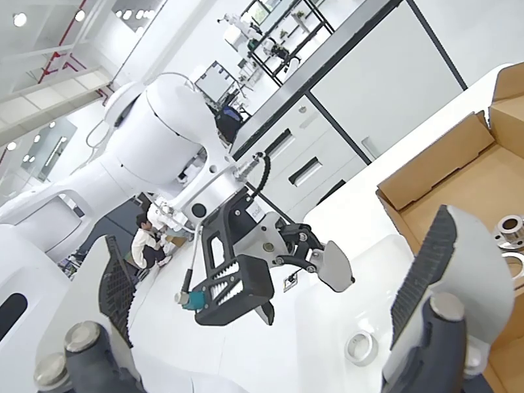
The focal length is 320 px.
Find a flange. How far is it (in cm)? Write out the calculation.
Pixel: (513, 228)
Opposite edges: (517, 215), (517, 251)
Apparent size = 251 − 215 = 36 px
Physical size ≈ 4.7 cm
Distance from the camera = focal length × physical size / apparent size = 320 × 4.7 / 36 = 41.8 cm
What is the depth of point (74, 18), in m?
5.355
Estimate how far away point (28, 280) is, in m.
0.367
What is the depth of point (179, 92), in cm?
29.6
